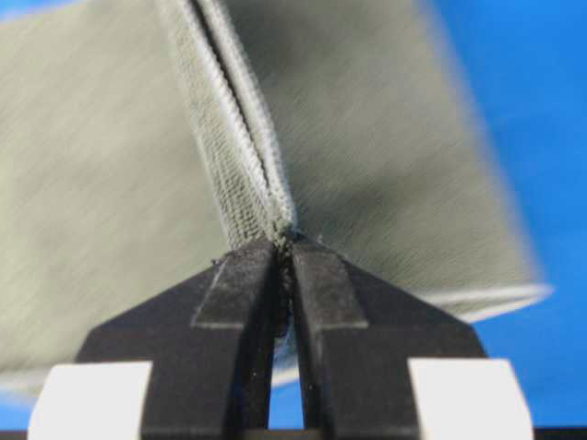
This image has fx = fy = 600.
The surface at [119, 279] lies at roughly 25 centimetres from the camera.
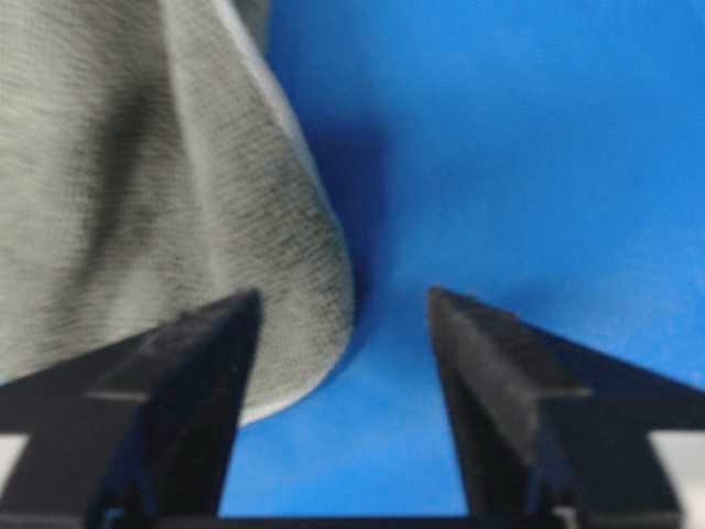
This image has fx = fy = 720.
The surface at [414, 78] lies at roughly 21 centimetres from the camera.
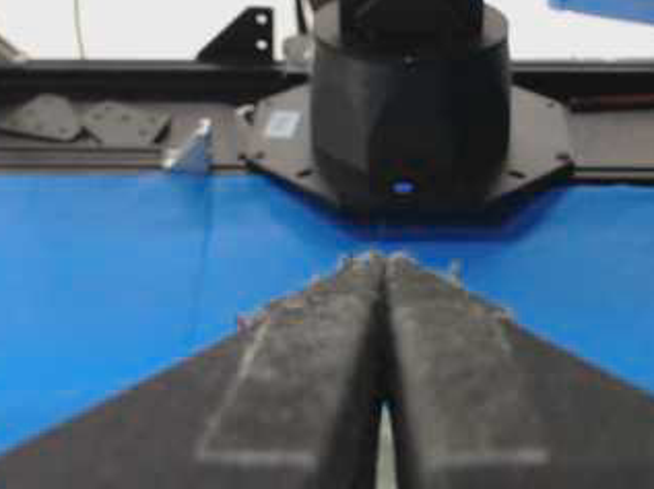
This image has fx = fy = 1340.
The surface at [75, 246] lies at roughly 76 centimetres from the camera.
